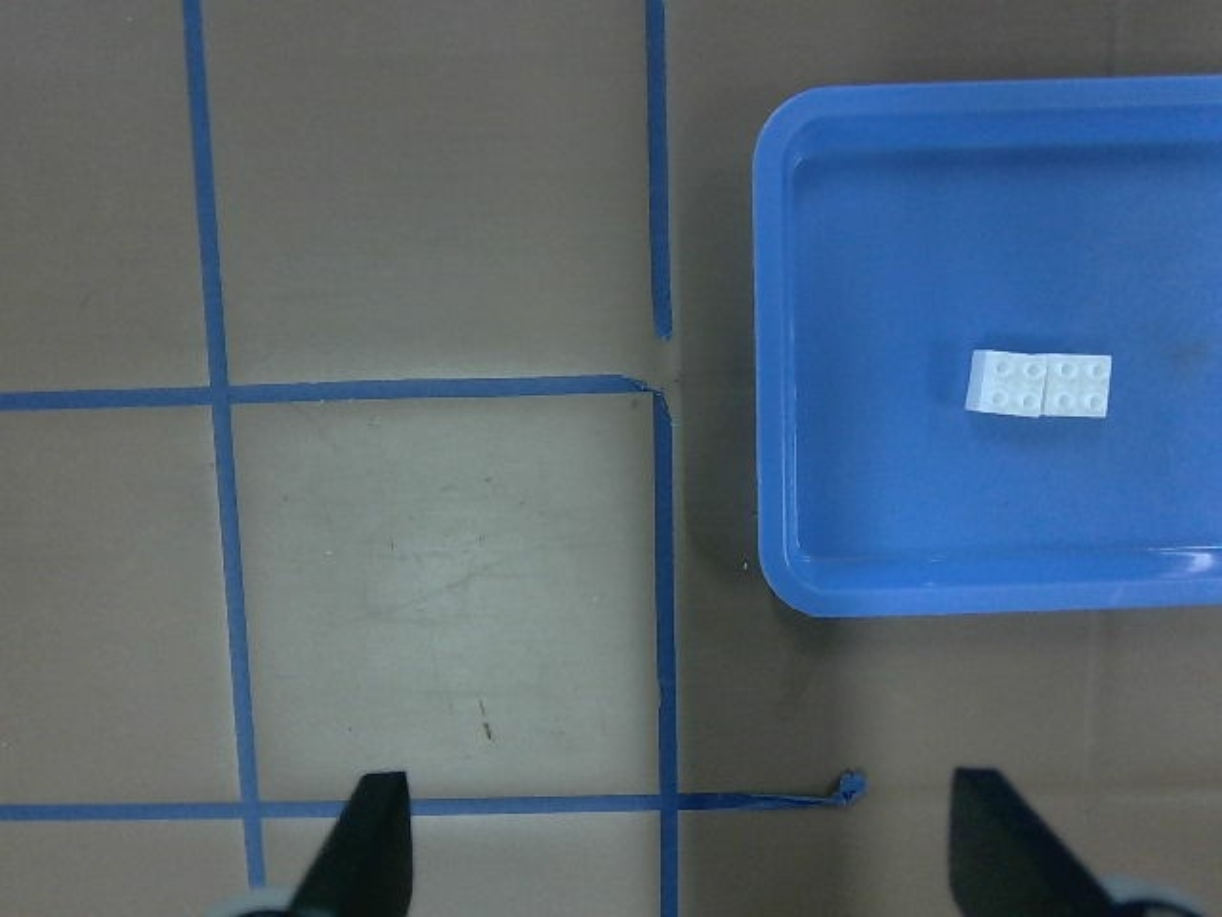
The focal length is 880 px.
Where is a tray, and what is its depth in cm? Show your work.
Location: (944, 220)
Edges: (987, 84), (994, 609)
Apparent size = √((994 - 987)² + (609 - 84)²) = 525 px
True size ≈ 26.6 cm
Depth = focal length × true size / apparent size = 880 × 26.6 / 525 = 44.6 cm
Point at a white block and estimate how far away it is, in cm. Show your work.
Location: (1007, 381)
Edges: (971, 380), (1043, 387)
Apparent size = √((1043 - 971)² + (387 - 380)²) = 72 px
True size ≈ 3.6 cm
Depth = focal length × true size / apparent size = 880 × 3.6 / 72 = 44.0 cm
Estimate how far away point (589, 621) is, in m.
0.498
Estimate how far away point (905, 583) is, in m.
0.469
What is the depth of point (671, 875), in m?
0.515
